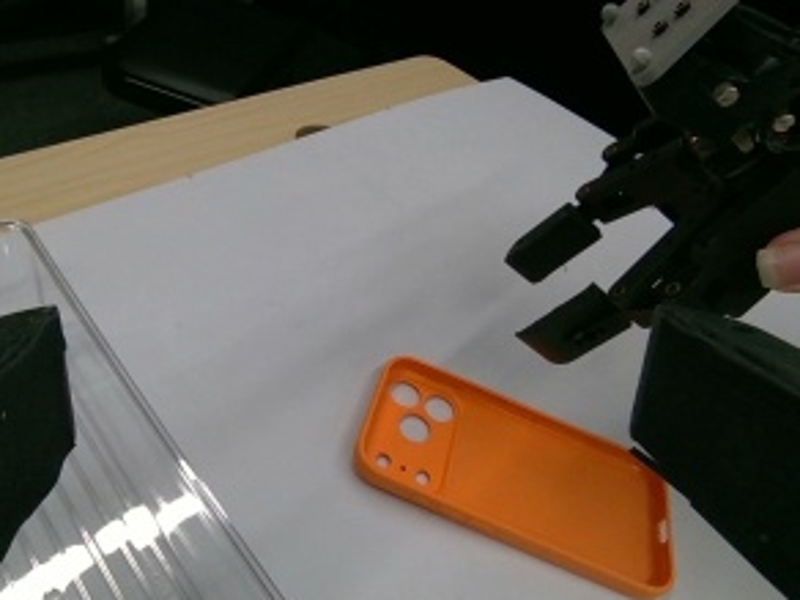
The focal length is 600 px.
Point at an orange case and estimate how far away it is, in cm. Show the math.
Pixel: (461, 450)
Edges: (372, 412), (668, 540)
Size in the image = √((668 − 372)² + (540 − 412)²) = 322 px
True size ≈ 15.4 cm
Distance = focal length × true size / size in the image = 600 × 15.4 / 322 = 28.7 cm
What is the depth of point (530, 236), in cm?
28.9
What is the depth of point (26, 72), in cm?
159.4
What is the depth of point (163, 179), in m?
0.430
